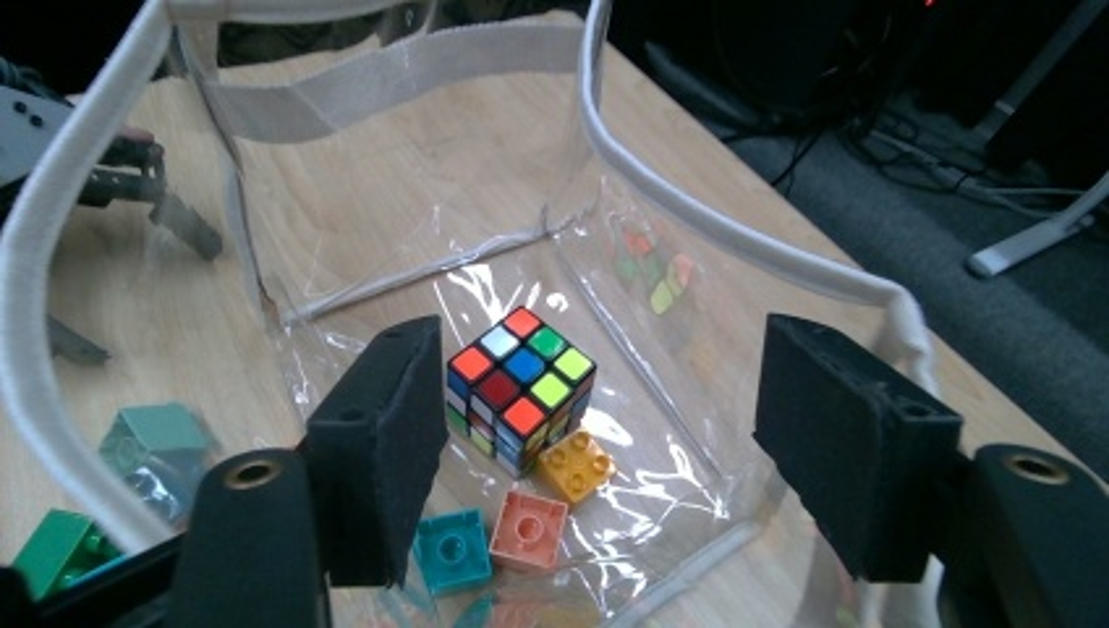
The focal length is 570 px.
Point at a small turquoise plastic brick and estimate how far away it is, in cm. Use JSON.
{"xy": [448, 548], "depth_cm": 26.5}
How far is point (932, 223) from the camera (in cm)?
155.4
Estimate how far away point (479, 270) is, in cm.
39.1
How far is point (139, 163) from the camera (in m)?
0.334
